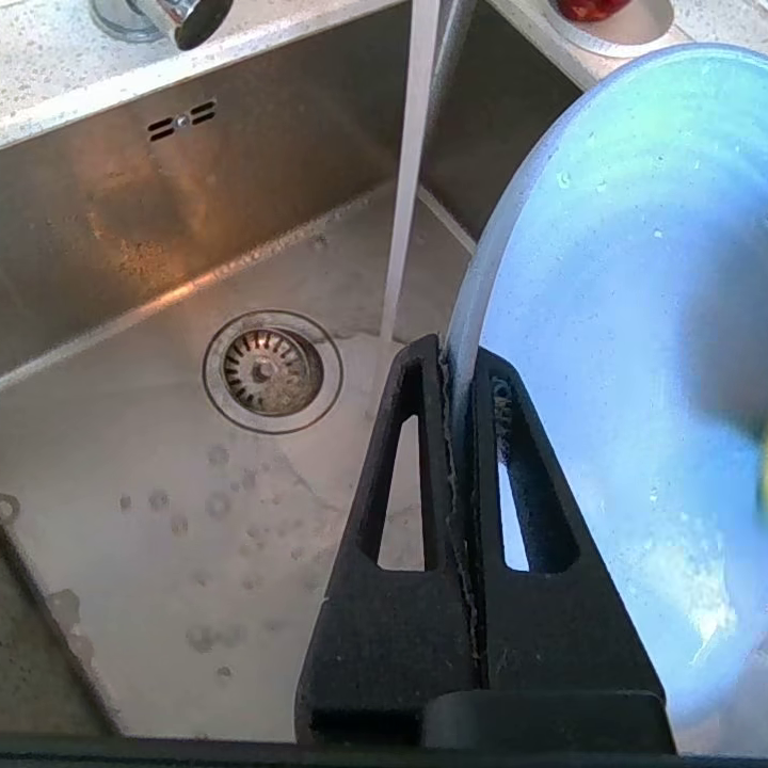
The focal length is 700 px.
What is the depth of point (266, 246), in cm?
65.7
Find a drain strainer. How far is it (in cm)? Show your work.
Position in the image: (270, 366)
Edge pixels: (203, 372), (341, 372)
Size in pixels = 341 - 203 = 138 px
True size ≈ 12.1 cm
Distance from the camera = focal length · true size / size in pixels = 700 · 12.1 / 138 = 61.4 cm
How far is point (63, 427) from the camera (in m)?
0.57
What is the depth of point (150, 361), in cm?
60.3
